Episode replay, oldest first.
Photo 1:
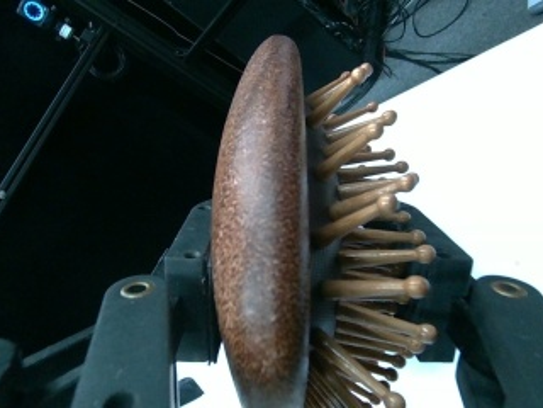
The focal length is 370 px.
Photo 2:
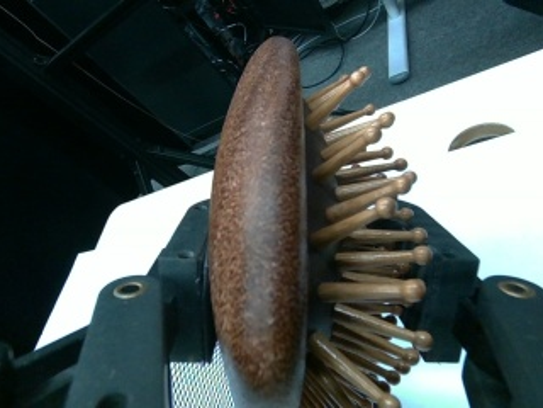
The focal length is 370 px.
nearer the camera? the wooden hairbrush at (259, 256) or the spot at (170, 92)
The closer one is the wooden hairbrush at (259, 256).
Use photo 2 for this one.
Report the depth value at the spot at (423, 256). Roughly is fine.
It's about 8 cm away.
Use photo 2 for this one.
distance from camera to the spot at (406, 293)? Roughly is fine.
Roughly 7 cm.
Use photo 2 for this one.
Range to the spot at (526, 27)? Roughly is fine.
Looks like 109 cm.
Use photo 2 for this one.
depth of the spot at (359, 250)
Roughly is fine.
That's 8 cm.
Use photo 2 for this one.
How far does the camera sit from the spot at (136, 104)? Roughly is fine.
Estimated at 153 cm.
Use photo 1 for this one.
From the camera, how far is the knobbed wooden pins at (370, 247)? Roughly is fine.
I'd estimate 9 cm.
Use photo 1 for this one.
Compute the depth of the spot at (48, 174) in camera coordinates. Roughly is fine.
120 cm from the camera.
